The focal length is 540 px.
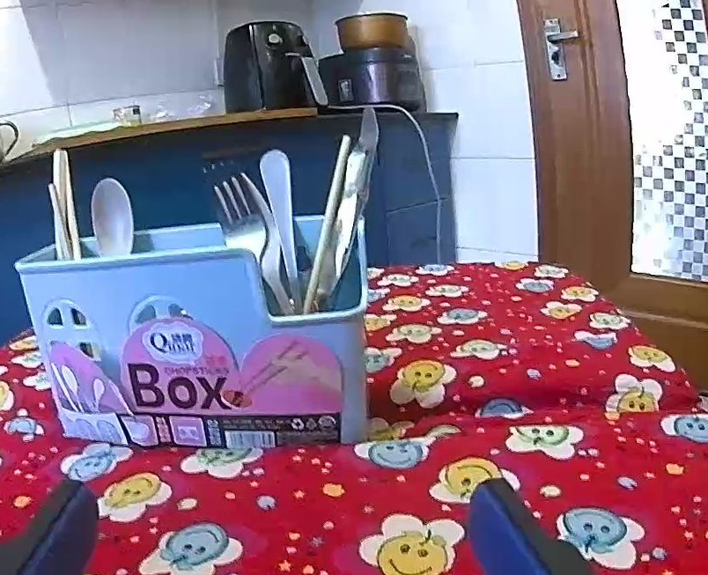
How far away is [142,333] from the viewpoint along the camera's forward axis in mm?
251

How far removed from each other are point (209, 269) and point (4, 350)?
0.32 metres

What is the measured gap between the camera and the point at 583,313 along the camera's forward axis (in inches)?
16.49

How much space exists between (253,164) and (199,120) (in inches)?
6.55

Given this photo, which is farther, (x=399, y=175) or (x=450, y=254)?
(x=450, y=254)

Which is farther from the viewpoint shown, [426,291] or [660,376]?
[426,291]

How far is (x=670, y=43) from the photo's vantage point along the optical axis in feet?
3.82

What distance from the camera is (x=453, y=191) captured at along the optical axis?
171.8 cm

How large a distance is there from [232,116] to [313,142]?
0.25 meters

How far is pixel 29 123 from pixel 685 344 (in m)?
1.84

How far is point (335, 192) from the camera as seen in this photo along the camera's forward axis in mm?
289

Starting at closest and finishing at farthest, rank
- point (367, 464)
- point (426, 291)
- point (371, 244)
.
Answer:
point (367, 464) < point (426, 291) < point (371, 244)

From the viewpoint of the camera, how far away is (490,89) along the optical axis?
5.081ft

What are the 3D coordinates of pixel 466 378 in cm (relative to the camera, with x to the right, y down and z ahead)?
(6.9, 5.4, 32.3)

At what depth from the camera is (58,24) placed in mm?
1141

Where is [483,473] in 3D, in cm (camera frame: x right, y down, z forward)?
(6.0, 8.2, 22.9)

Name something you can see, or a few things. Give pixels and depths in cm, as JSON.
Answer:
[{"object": "fork", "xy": [240, 223], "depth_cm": 29.5}]

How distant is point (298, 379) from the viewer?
0.857ft
